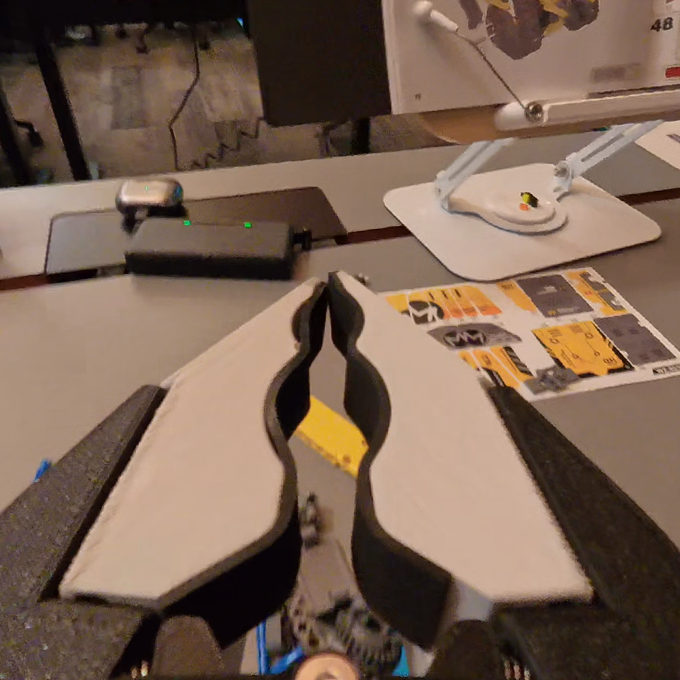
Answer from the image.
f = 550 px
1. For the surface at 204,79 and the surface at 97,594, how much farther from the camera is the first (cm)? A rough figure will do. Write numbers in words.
Two hundred ninety-eight centimetres.
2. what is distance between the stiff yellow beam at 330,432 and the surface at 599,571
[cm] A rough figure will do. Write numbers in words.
Twenty-six centimetres.
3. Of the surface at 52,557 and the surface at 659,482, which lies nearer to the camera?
The surface at 52,557.
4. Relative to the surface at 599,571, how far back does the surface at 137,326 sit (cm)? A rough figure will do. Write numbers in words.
Thirty-three centimetres.
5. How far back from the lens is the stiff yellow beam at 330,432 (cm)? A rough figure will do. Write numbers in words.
Thirty-two centimetres.
